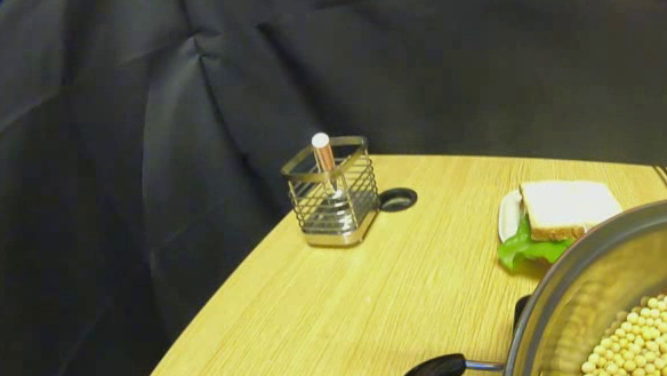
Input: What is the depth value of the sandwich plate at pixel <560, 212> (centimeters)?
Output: 30.0
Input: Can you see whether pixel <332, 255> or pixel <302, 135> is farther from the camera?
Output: pixel <302, 135>
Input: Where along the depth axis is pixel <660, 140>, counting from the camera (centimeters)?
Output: 38.3
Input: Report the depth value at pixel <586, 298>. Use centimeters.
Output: 14.1
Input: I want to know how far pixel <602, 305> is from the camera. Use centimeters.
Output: 14.6
